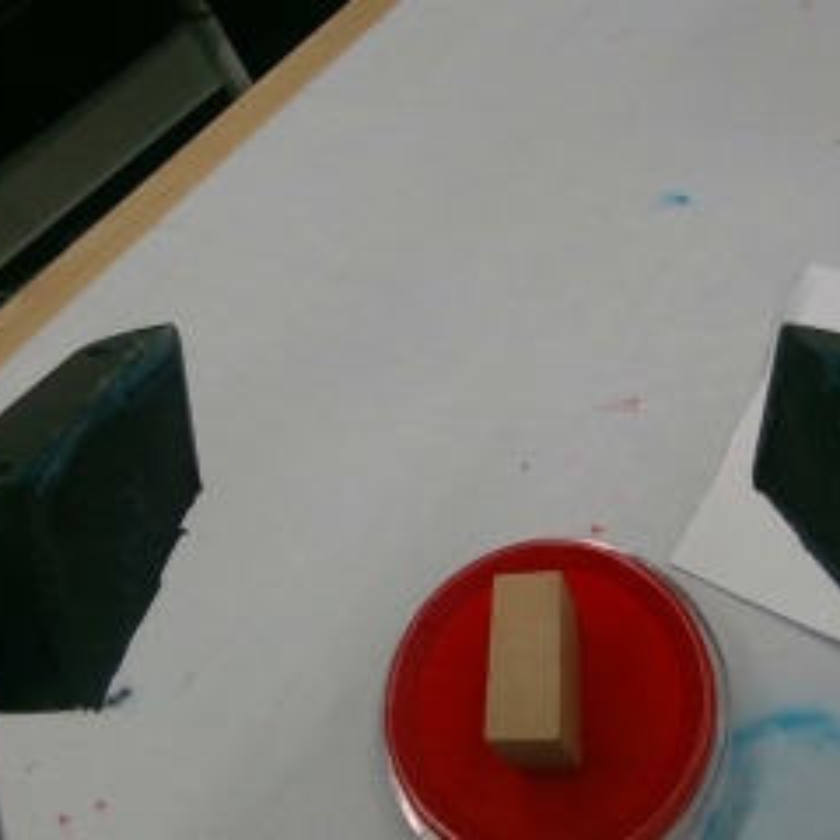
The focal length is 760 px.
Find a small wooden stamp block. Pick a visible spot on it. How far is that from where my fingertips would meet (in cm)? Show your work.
Where the fingertips would meet: at (471, 387), depth ≈ 10.8 cm
Small wooden stamp block: at (533, 670), depth ≈ 15.2 cm
Ahead = object depth - fingertip depth = 15.2 - 10.8 = 4.4 cm
Right of the fingertips ≈ 1.4 cm
Down from the fingertips ≈ 5.5 cm
Distance = √(ahead² + right² + down²) = √(4.4² + 1.4² + 5.5²) = 7.2 cm
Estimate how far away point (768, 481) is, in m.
0.104
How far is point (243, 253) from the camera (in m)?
0.365
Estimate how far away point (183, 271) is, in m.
0.376
